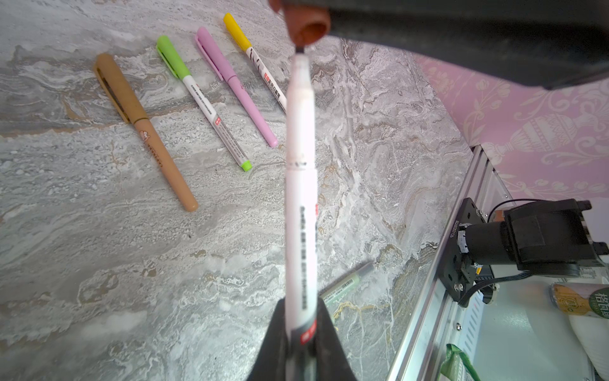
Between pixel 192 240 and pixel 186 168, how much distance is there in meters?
0.059

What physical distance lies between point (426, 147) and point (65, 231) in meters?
0.495

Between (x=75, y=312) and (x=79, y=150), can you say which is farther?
(x=79, y=150)

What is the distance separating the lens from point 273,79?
0.254 m

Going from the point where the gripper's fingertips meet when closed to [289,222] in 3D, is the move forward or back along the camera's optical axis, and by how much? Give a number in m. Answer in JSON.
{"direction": "back", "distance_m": 0.031}

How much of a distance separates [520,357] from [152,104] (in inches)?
25.85

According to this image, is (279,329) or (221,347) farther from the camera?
(221,347)

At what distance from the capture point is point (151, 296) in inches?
6.16

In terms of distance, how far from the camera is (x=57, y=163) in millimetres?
150

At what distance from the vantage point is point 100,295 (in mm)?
144

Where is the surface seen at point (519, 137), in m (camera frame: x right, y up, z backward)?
(0.514, 0.110, -0.506)

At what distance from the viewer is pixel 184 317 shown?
162 mm

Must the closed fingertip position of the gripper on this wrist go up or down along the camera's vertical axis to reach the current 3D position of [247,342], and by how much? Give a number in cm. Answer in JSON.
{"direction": "down", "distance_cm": 7.1}

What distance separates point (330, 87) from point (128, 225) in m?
0.289

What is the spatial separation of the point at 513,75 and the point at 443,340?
1.175ft

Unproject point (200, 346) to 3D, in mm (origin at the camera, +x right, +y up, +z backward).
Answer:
(-77, -114, -163)

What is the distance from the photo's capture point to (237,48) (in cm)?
25.4

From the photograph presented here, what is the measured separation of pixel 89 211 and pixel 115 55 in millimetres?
130

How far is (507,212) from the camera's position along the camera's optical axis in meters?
0.327

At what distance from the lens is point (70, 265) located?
141 millimetres

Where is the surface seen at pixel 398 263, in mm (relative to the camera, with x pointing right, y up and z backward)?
(132, -98, -293)

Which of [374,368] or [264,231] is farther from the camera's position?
[374,368]

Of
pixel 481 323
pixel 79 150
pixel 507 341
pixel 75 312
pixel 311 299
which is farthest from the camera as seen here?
pixel 507 341

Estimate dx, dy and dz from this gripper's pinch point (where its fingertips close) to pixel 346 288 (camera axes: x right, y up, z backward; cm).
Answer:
(4.8, -5.1, -13.6)

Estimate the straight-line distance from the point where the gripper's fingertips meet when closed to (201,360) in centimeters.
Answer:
12.3

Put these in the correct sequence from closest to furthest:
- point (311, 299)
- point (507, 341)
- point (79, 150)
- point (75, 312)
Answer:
point (311, 299)
point (75, 312)
point (79, 150)
point (507, 341)

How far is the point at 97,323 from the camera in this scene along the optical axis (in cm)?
13.9
